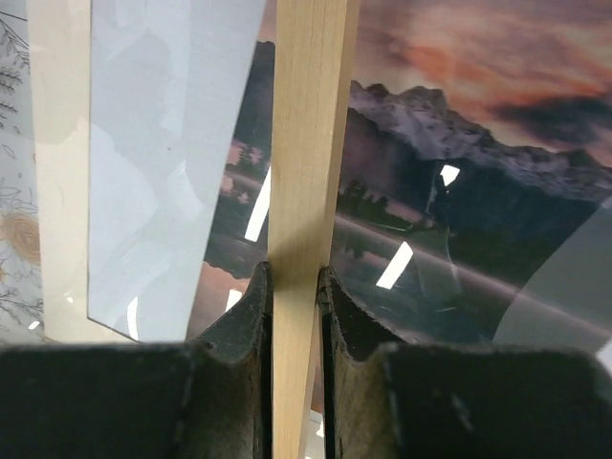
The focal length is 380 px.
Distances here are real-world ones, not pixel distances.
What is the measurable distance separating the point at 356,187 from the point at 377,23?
6.8cm

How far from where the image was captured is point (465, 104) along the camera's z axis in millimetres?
150

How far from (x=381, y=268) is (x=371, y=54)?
0.099 m

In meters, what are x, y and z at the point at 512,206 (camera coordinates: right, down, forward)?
(0.089, -0.011, 0.160)

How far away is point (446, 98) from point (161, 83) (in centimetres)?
13.2

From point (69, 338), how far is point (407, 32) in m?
0.304

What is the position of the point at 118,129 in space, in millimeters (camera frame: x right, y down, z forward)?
(-100, -54, 199)

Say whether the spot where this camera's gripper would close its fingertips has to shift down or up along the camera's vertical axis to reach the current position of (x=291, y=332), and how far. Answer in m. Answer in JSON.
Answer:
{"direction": "down", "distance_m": 0.023}

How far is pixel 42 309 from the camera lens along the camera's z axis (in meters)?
0.280

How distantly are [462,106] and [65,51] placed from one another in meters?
0.194

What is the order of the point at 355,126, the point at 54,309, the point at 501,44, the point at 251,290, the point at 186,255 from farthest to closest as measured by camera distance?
the point at 54,309 > the point at 186,255 > the point at 355,126 > the point at 501,44 > the point at 251,290

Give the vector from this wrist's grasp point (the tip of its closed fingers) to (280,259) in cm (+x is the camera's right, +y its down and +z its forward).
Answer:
(-0.7, -0.7, -1.0)

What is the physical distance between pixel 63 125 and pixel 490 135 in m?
0.218

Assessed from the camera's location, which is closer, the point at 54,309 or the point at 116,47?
the point at 116,47

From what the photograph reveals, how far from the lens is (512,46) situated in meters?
0.138

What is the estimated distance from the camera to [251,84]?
0.558 feet

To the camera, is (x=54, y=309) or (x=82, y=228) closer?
(x=82, y=228)

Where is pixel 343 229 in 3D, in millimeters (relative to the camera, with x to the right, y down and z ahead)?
(19, 0, 186)

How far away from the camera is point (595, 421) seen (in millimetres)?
30

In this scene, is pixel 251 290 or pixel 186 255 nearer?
pixel 251 290

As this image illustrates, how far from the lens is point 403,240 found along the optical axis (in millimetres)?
180

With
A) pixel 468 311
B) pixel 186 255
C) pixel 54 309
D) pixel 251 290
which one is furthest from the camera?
pixel 54 309

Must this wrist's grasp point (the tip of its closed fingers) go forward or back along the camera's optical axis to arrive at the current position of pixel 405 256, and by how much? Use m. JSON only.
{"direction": "forward", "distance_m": 0.034}

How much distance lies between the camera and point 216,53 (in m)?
0.169

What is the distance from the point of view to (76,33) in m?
0.183

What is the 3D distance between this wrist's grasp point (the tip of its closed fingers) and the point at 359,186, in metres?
0.053

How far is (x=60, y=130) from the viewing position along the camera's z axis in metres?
0.209
